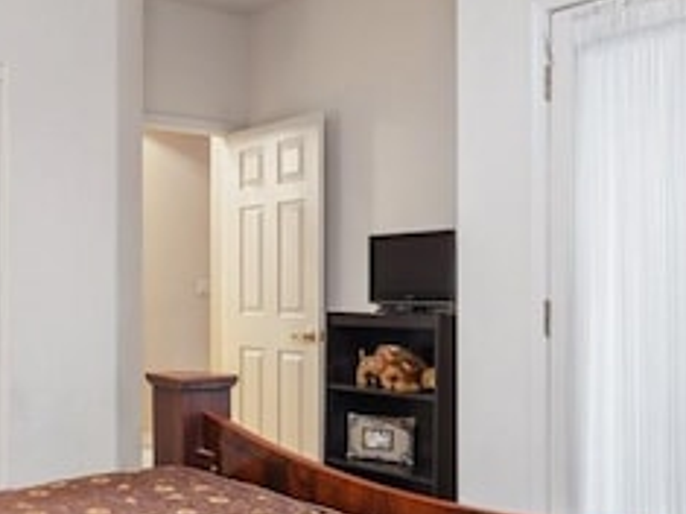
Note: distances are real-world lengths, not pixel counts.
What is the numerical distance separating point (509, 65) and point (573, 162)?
43cm

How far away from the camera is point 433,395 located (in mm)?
4052

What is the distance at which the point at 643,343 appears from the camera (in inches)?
119

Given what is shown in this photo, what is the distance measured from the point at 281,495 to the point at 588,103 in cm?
175

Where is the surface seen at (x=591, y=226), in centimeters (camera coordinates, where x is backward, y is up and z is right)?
(-316, 10, 77)

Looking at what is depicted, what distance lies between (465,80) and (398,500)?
200cm

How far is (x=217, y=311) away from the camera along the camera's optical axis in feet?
18.0

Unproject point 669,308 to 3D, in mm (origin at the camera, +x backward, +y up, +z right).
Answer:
(-2963, -158, 936)

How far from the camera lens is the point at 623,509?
3044 mm

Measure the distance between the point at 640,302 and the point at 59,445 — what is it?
234 cm

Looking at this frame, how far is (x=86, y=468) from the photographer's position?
3.80m

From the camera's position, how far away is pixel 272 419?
16.4 feet

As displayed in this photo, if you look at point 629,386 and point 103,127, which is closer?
point 629,386

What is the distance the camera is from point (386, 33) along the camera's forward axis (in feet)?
15.5

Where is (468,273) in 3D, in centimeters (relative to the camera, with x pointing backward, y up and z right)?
(-347, -6, 43)

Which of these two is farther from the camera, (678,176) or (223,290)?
(223,290)

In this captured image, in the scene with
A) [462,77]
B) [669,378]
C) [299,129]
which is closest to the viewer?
[669,378]

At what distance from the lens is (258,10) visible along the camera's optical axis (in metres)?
5.40

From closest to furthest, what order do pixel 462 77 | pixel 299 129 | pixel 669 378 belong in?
1. pixel 669 378
2. pixel 462 77
3. pixel 299 129

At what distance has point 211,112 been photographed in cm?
530

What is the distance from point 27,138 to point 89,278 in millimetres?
681

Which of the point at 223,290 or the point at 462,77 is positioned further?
the point at 223,290

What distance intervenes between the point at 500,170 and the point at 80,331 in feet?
6.10
